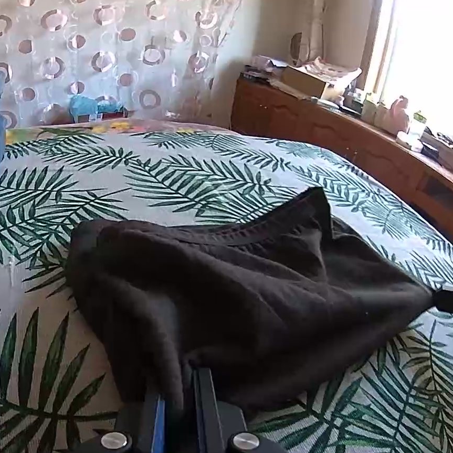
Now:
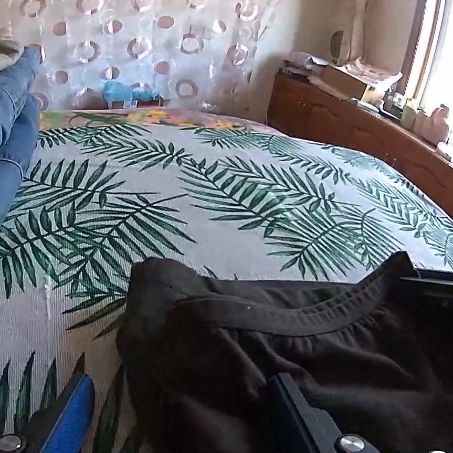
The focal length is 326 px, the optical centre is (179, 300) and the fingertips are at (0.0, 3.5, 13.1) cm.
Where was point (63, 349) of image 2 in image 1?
[22, 306]
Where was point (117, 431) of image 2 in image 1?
[61, 361]
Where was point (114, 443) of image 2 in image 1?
[58, 371]
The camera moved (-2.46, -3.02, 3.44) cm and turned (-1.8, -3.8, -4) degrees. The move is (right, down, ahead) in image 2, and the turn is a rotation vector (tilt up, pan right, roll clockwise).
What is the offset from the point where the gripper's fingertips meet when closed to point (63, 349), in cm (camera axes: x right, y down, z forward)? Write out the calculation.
Same point in image 1: (22, 306)
Lens distortion: significant, but it mostly cancels in the depth
With the camera's turn undone = (22, 306) rotated by (1.8, 3.8, 4) degrees = (48, 286)
Shift in y = 286 - 349 = -63 px
Pixels from centre = 286 - 300 = -14 px
Depth = (focal length * move down - pixels from centre * move ahead) / shift = (326 * (-3.02) - (-14) * 3.44) / (-63) = (-984.52 - (-48.16)) / (-63) = -936.36 / (-63) = 14.9 cm
Right of the camera: about -5.6 cm
Down from the camera: about 2.4 cm
From the fingertips = (right, down, depth) - fingertips = (-5.6, 2.4, 14.9) - (0.0, 3.5, 13.1) = (-5.6, -1.1, 1.8) cm
Is that point where the fingertips would close? no
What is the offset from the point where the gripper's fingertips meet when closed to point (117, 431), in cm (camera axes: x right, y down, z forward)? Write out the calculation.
Same point in image 1: (61, 361)
Lens distortion: significant, but it mostly cancels in the depth
With the camera's turn undone = (61, 361) rotated by (1.8, 3.8, 4) degrees = (82, 342)
Shift in y = 342 - 431 = -89 px
Pixels from centre = 342 - 300 = 42 px
Depth = (focal length * move down - pixels from centre * move ahead) / shift = (326 * (-3.02) - 42 * 3.44) / (-89) = (-984.52 - 144.48) / (-89) = -1129 / (-89) = 12.7 cm
Right of the camera: about -2.6 cm
Down from the camera: about 5.5 cm
From the fingertips = (right, down, depth) - fingertips = (-2.6, 5.5, 12.7) - (0.0, 3.5, 13.1) = (-2.6, 2.0, -0.4) cm
Is that point where the fingertips would close? no
